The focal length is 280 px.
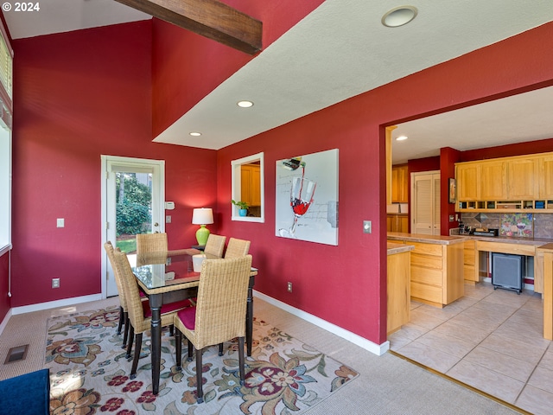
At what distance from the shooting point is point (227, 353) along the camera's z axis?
2.50 metres

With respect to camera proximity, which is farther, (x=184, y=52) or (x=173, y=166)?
(x=173, y=166)

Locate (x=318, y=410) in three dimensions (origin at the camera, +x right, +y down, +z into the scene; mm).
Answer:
(272, 1316, 1808)

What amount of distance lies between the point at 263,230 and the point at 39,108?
3.35 metres

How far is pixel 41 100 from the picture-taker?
12.0ft

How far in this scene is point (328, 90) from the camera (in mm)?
2514

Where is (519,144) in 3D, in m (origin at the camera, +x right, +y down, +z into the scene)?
(3.99, -1.03, 4.57)

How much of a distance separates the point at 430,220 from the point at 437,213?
202mm

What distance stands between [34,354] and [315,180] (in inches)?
123

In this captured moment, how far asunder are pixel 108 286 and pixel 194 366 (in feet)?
8.18

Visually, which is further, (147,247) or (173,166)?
(173,166)

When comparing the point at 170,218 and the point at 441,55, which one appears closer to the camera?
the point at 441,55

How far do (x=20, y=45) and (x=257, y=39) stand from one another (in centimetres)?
361

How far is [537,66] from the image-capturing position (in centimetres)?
162

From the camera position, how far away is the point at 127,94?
4230 millimetres

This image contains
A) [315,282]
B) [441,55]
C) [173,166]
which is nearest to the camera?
[441,55]

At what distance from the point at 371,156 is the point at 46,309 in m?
4.39

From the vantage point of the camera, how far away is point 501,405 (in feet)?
6.01

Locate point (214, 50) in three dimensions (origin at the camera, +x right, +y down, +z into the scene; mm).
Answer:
(-555, -1408, 2500)

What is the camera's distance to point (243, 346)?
2100 mm

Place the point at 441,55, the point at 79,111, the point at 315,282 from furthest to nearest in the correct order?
the point at 79,111, the point at 315,282, the point at 441,55

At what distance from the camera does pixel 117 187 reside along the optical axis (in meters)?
4.18

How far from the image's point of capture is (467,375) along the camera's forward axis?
2154mm
